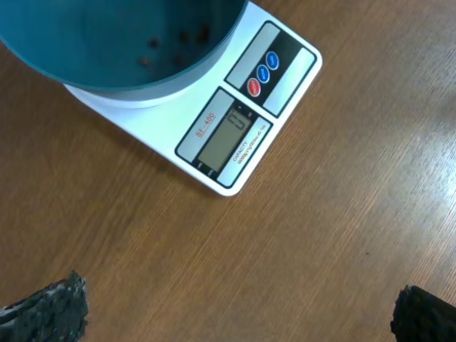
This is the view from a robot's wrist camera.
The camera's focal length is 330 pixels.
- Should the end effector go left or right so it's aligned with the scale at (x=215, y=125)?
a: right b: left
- b
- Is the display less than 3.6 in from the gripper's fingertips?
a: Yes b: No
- b
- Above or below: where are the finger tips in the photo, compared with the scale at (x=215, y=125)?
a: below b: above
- a
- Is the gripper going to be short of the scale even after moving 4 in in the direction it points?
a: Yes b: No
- a
